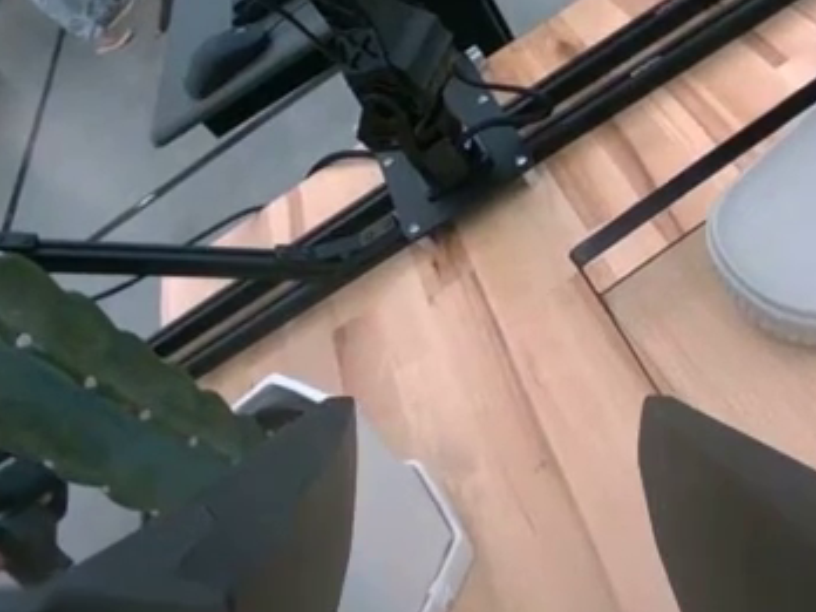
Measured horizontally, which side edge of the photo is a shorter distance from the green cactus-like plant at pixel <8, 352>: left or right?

left

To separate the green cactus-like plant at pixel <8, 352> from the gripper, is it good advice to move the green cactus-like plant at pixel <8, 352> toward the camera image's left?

yes

